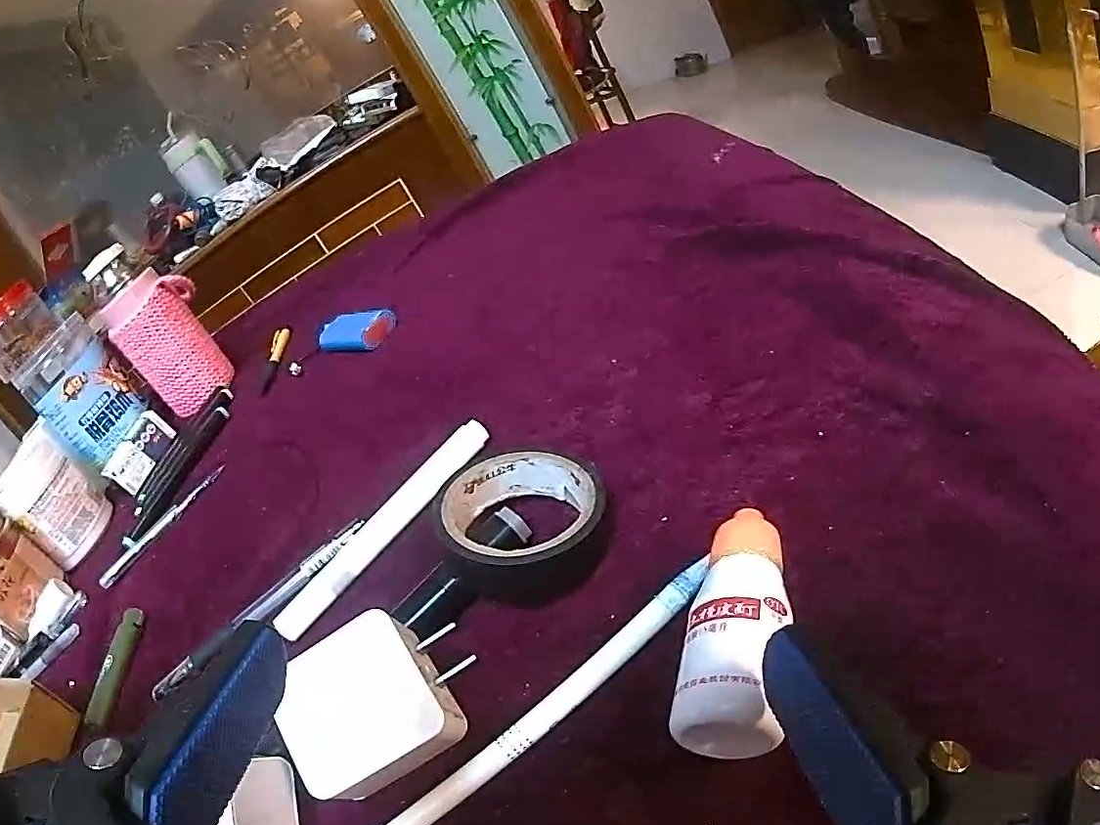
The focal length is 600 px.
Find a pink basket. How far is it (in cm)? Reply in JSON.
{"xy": [154, 325], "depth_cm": 46.6}
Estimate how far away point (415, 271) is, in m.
0.503
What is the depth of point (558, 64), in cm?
101.8
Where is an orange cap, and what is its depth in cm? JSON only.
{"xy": [746, 532], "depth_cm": 15.5}
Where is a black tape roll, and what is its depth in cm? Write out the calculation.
Location: (550, 567)
Endpoints: (434, 526), (605, 526)
Apparent size = 605 - 434 = 171 px
Actual size ≈ 5.6 cm
Distance = focal length * actual size / apparent size = 600 * 5.6 / 171 = 19.6 cm
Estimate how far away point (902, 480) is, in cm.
15.8
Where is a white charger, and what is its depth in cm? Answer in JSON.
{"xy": [366, 709], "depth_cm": 15.9}
